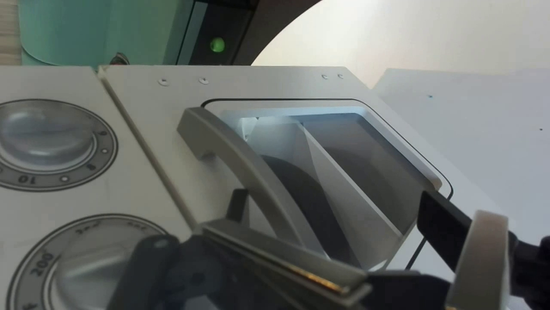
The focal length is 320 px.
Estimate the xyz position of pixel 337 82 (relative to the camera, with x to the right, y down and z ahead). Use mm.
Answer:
(70, -84, 357)

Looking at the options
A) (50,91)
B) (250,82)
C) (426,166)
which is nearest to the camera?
(50,91)

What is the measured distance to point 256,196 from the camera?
15.0 centimetres

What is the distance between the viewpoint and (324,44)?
1.608 ft

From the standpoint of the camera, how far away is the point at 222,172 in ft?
0.593

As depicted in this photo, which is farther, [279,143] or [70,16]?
[70,16]

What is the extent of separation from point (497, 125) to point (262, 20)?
143.0cm

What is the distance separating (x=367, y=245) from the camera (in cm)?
23.5

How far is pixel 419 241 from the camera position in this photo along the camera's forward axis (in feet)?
0.707

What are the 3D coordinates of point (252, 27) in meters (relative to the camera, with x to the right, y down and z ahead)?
(-0.120, -0.670, 1.644)

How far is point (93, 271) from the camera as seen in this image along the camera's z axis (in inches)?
4.41

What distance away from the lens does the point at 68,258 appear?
0.115 metres

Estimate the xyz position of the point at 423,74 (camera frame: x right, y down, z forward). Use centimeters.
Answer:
(18.6, -10.3, 39.9)

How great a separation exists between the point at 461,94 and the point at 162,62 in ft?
4.632

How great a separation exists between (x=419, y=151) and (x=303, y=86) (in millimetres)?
134

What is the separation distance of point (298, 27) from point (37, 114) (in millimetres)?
445

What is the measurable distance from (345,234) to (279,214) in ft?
0.393

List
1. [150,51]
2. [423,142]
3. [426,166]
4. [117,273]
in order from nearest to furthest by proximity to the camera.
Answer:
[117,273] → [426,166] → [423,142] → [150,51]

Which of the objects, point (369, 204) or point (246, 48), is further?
point (246, 48)

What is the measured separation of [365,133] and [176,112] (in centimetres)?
20.8

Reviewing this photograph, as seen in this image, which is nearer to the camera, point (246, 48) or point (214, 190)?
point (214, 190)

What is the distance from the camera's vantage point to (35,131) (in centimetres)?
14.0

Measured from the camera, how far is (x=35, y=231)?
0.392ft
